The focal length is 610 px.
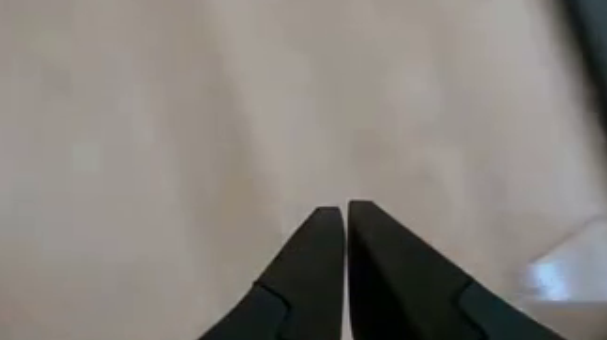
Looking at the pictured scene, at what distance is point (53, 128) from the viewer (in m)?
0.259

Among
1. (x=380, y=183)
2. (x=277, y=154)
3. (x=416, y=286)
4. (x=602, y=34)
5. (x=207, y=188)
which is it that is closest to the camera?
(x=416, y=286)

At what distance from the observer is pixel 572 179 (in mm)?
456

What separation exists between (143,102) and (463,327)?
24.1 centimetres

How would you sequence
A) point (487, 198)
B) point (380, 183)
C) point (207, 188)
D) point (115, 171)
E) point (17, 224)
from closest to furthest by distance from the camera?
point (17, 224)
point (115, 171)
point (207, 188)
point (380, 183)
point (487, 198)

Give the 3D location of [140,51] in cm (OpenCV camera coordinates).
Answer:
(-7.8, -5.6, 28.5)

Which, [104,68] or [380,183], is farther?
[380,183]

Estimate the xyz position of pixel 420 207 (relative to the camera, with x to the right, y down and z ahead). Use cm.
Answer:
(6.9, 2.2, 36.9)

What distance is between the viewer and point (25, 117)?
253 mm

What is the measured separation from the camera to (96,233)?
0.864ft

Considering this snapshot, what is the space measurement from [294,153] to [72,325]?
13.6cm

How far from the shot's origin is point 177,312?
0.914 feet

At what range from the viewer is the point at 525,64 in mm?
447

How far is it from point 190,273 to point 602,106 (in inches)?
14.48

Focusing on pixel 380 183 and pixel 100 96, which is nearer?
pixel 100 96

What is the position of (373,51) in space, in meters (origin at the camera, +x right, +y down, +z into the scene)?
(0.042, -0.072, 0.368)

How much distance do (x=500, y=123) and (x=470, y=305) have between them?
0.374 m

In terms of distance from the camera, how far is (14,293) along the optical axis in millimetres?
243

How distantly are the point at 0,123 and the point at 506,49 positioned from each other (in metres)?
0.338

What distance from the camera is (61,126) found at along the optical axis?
0.261m

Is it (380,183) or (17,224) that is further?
(380,183)

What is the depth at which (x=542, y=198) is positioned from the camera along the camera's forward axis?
43.4 centimetres

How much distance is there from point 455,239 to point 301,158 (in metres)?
0.119
